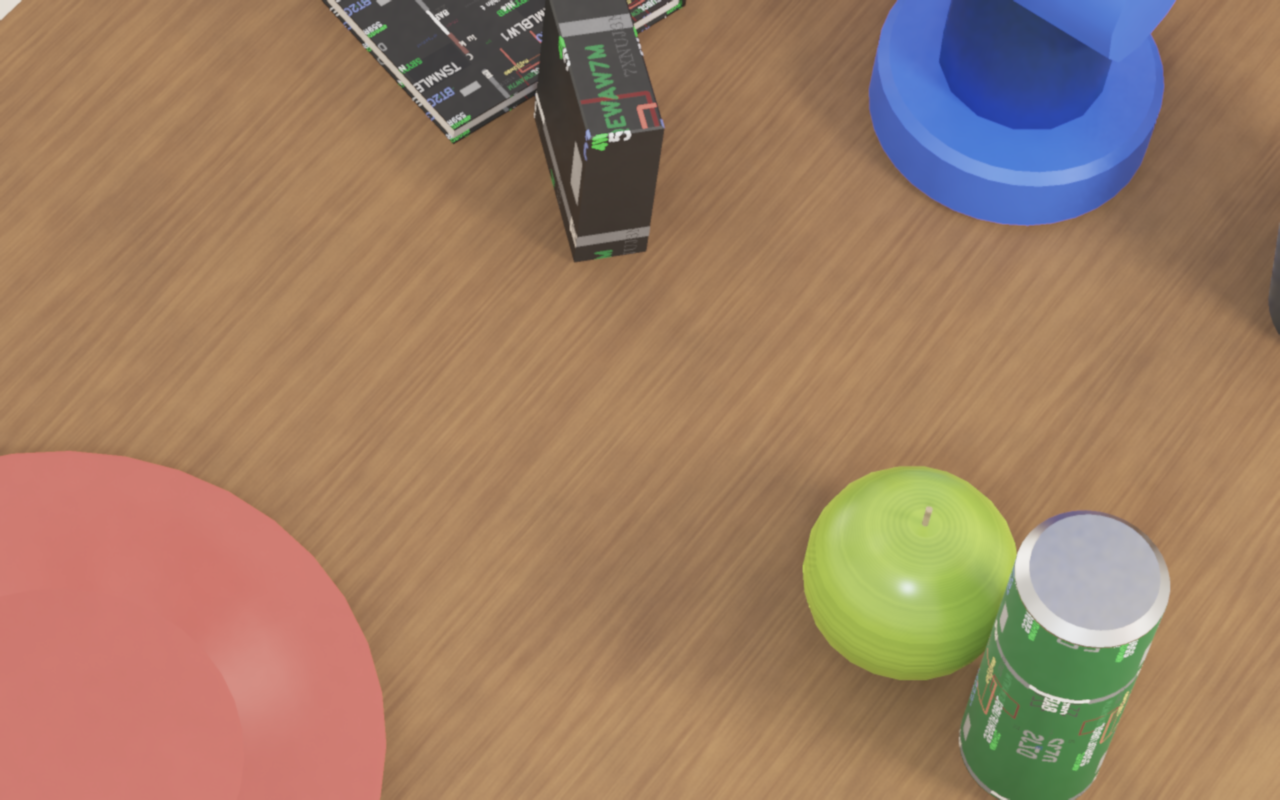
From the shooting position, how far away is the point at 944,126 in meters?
1.512

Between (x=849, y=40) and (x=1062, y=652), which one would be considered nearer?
(x=1062, y=652)

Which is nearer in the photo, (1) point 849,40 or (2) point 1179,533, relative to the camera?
(2) point 1179,533

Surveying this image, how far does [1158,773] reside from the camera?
140.8 centimetres

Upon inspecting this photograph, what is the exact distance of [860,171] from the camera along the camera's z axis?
1541 mm

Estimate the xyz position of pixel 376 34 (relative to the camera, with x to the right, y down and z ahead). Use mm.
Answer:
(-106, -147, 1544)

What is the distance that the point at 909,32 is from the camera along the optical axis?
153.6 centimetres

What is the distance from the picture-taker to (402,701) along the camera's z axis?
139.8cm

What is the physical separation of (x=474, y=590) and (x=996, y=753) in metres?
0.205

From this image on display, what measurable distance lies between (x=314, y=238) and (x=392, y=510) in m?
0.127

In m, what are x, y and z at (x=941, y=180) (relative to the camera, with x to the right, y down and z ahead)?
(0.120, -0.087, 1.519)

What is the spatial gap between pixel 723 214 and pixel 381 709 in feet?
0.880

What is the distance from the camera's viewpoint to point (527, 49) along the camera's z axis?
5.074ft

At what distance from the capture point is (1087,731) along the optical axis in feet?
4.399

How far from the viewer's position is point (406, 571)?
1427 mm

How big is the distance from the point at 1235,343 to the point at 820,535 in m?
0.221
